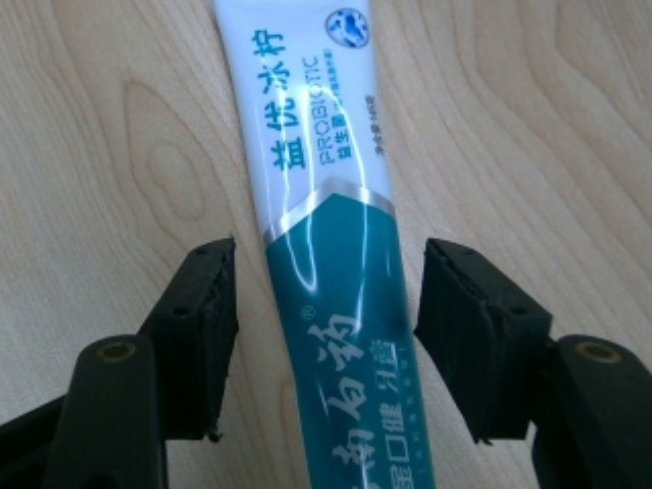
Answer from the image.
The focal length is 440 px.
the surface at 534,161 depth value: 5.4 in
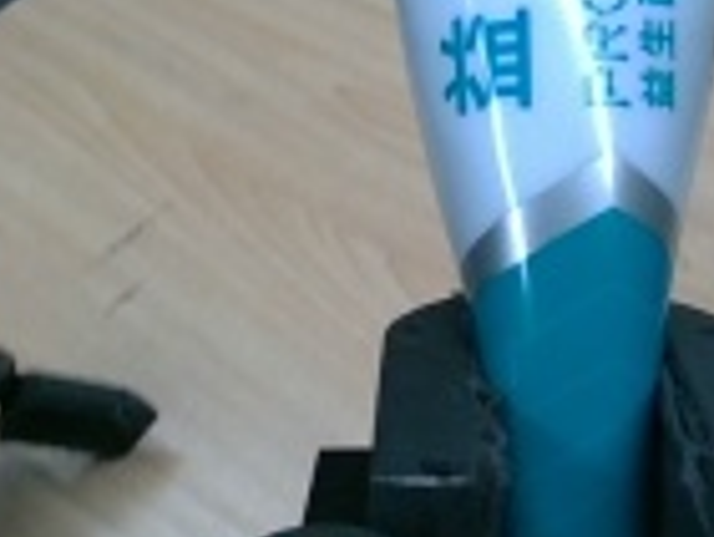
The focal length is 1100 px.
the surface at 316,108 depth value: 16.8 in
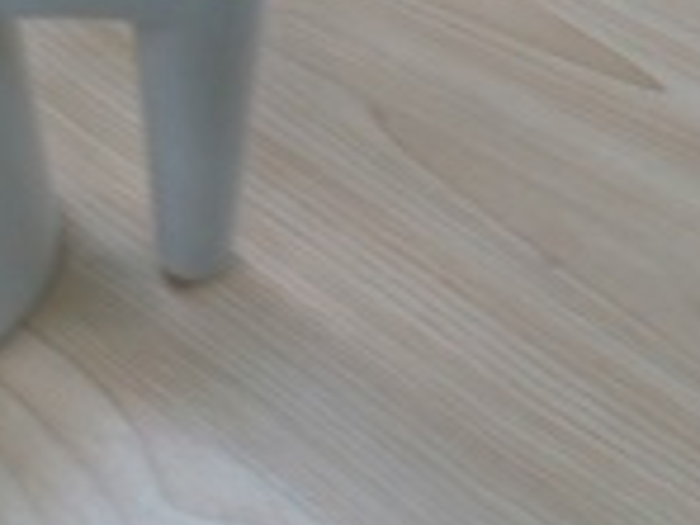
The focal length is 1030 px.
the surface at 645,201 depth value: 10.2 in
